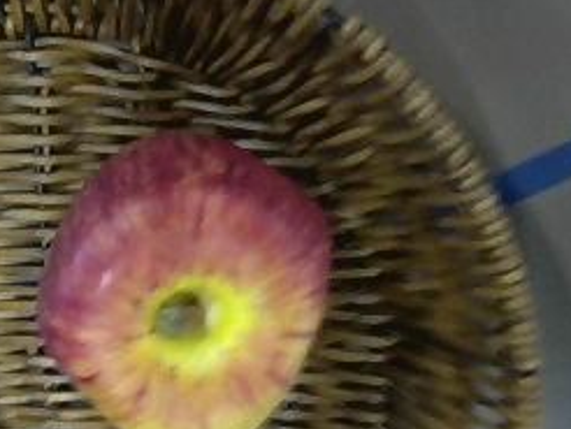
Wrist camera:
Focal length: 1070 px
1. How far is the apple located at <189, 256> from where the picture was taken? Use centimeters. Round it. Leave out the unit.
22
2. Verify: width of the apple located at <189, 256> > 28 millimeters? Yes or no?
Yes
